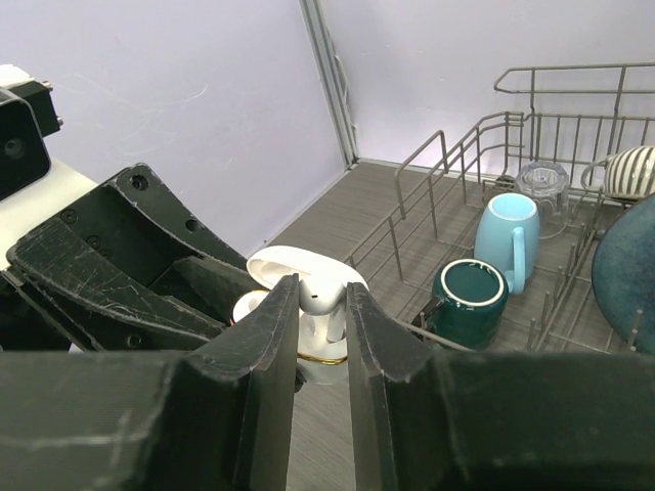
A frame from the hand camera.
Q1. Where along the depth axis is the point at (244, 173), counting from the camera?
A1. 31.7 inches

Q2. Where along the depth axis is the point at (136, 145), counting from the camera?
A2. 25.0 inches

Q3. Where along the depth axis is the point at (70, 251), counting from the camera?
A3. 6.2 inches

